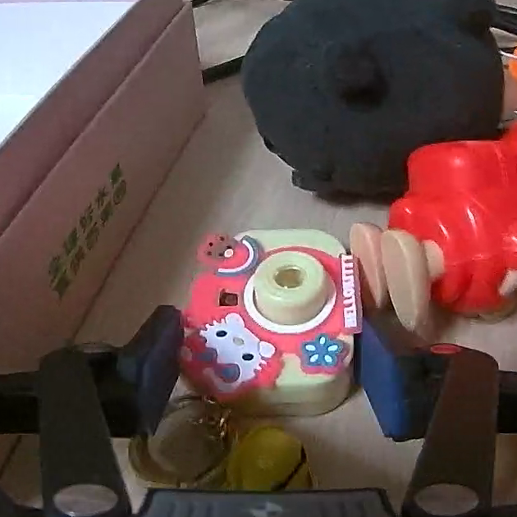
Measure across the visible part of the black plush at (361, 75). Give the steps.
Actual span ≈ 8.2 cm
Opposite edges: (242, 87), (501, 62)
Span in pixels = √((501 - 242)² + (87 - 62)²) = 260 px
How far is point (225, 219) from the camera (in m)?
0.209
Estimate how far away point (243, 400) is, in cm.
12.8
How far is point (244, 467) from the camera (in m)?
0.126
